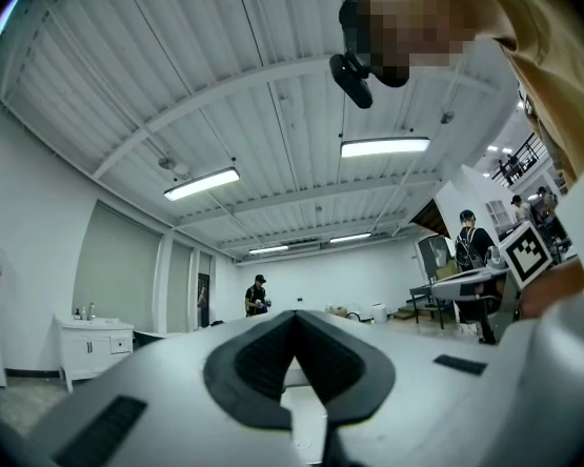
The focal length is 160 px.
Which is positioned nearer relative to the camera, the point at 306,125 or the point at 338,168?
the point at 306,125

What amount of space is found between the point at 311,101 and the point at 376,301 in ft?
15.282

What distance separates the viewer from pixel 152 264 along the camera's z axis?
240.0cm

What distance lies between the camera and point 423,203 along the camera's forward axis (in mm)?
3017

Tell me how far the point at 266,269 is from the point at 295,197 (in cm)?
282.1

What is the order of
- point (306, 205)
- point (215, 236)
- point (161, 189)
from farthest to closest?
1. point (215, 236)
2. point (306, 205)
3. point (161, 189)

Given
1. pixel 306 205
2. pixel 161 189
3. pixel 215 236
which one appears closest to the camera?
pixel 161 189

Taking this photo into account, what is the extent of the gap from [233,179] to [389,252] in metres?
4.473

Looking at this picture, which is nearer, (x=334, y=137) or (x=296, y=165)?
(x=334, y=137)

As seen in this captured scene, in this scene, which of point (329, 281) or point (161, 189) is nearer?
point (161, 189)

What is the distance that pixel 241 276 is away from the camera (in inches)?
187.30

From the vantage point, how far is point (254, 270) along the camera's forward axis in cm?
479.8

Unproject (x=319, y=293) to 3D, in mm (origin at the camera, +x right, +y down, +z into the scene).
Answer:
(767, 1702, 4266)

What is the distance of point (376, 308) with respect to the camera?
3.865 metres

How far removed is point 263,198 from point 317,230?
6.096 ft

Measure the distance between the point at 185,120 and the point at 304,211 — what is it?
8.524 ft

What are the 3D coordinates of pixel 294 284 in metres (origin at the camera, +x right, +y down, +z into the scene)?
(0.060, 1.473, 4.454)

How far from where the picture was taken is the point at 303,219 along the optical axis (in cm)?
365.5

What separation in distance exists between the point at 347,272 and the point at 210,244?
12.550 ft

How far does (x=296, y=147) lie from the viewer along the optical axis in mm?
1856

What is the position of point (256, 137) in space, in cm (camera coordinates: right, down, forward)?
(-41.0, -110.7, 164.3)

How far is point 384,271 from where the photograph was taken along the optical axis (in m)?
4.089

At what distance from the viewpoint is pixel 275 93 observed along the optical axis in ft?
3.955
